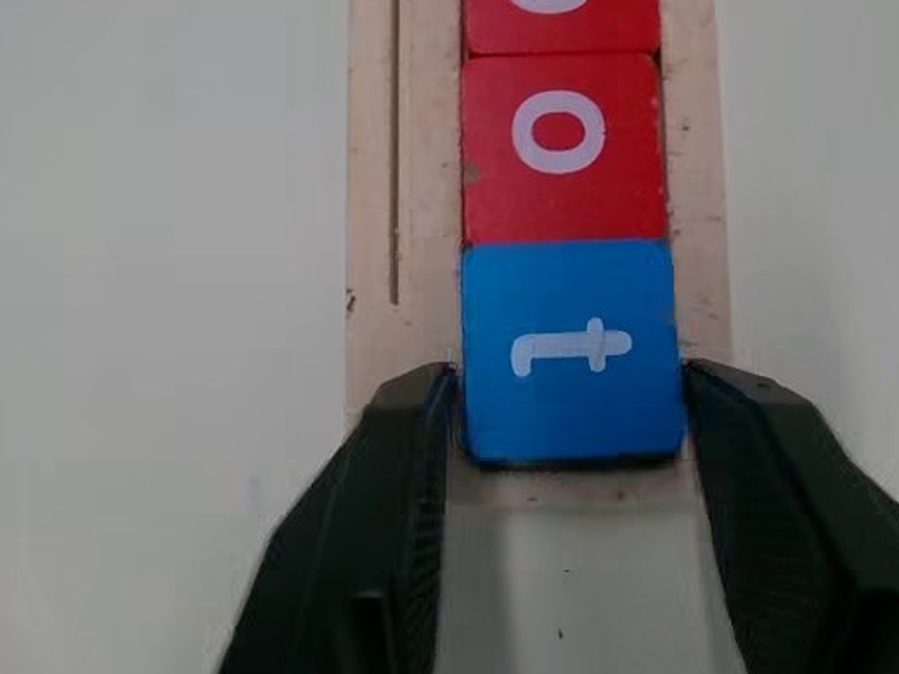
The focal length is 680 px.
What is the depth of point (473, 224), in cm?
10.2
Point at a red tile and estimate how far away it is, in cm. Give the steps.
Location: (582, 177)
Edges: (463, 150), (658, 146)
Apparent span = sqrt((658 - 463)^2 + (150 - 146)^2) = 195 px
Real span: about 3.0 cm
Depth = focal length * real span / apparent span = 680 * 3.0 / 195 = 10.5 cm
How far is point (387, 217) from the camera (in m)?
0.11
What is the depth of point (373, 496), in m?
0.07
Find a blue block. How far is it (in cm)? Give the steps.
Location: (567, 321)
Edges: (569, 243), (577, 458)
Apparent span = sqrt((577 - 569)^2 + (458 - 243)^2) = 215 px
Real span: about 3.1 cm
Depth = focal length * real span / apparent span = 680 * 3.1 / 215 = 9.8 cm
